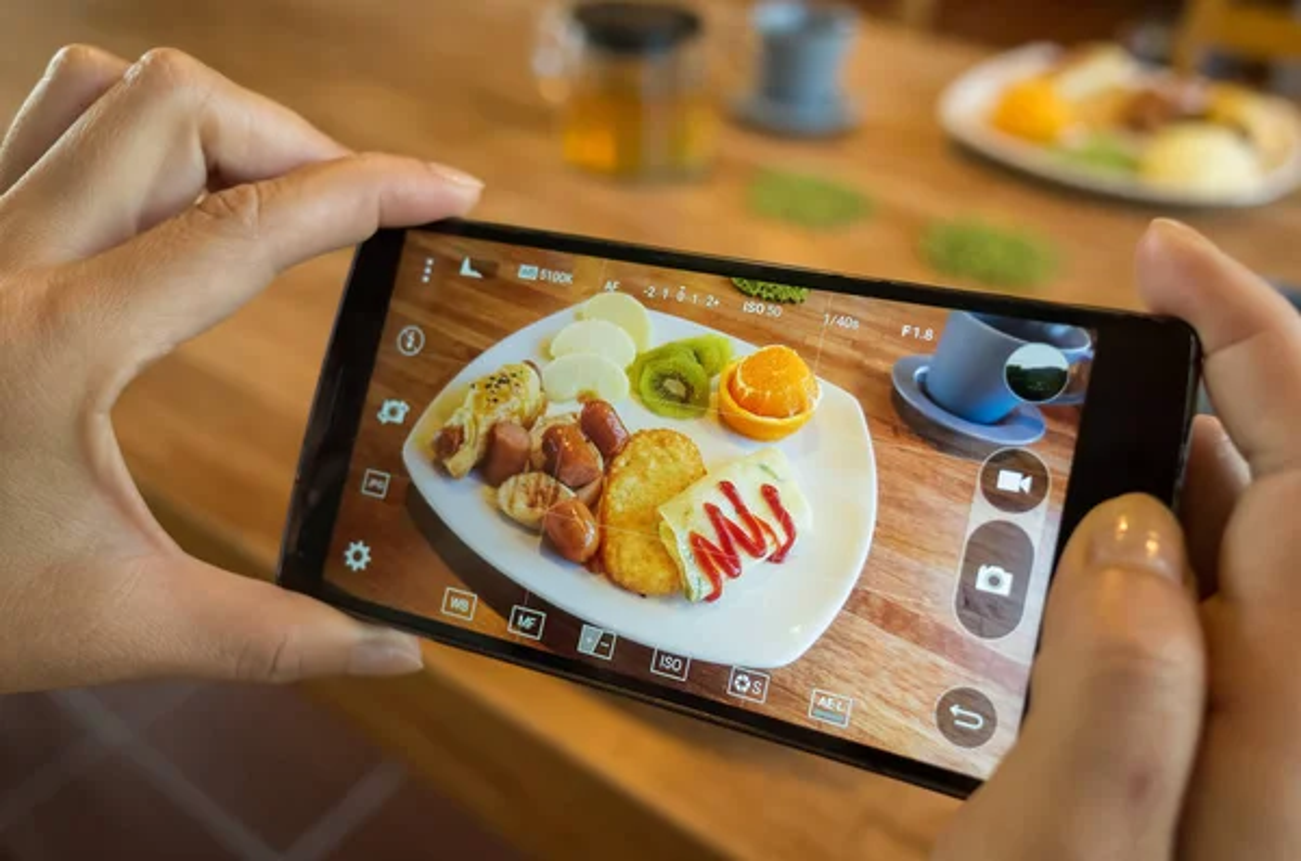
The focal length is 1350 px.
> Judging by the image, how wide do you think the smartphone is?
7.4 centimeters
> longest dimension the smartphone
14.3 centimeters
> Need depth of the smartphone from the camera.
22.3 centimeters
